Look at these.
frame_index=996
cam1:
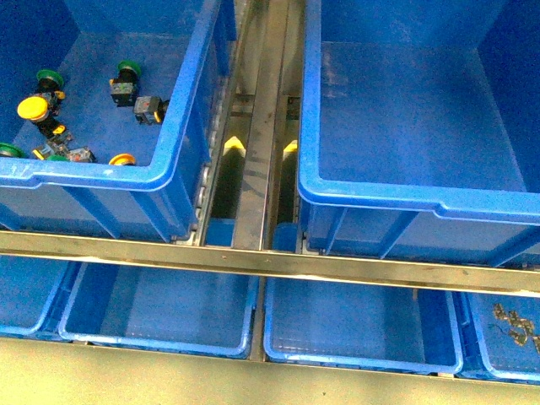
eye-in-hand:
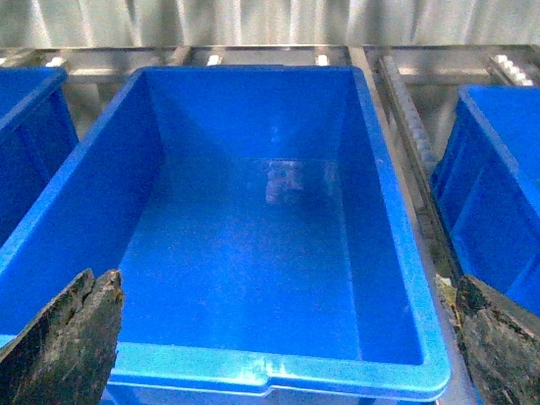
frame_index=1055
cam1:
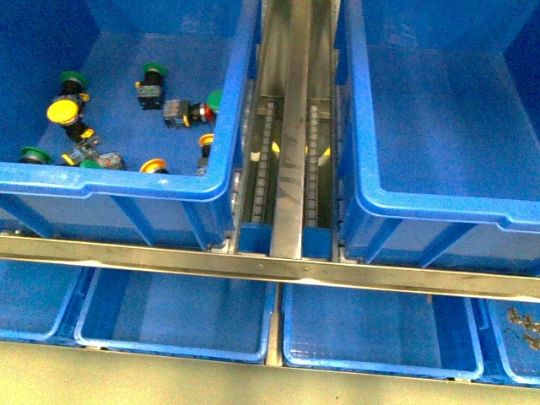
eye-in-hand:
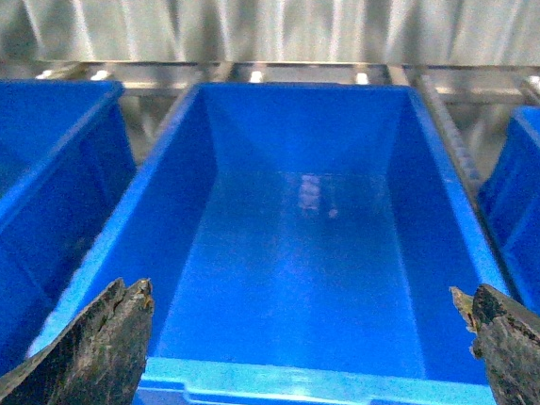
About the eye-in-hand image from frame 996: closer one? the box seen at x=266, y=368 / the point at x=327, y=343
the box seen at x=266, y=368
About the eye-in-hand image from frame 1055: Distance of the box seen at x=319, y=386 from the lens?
23 cm
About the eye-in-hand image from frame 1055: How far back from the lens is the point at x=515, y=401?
8 cm
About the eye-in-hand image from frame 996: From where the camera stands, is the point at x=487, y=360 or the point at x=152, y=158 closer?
the point at x=487, y=360
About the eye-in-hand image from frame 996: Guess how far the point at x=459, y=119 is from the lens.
56 cm
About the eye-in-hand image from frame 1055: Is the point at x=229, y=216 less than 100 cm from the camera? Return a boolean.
true
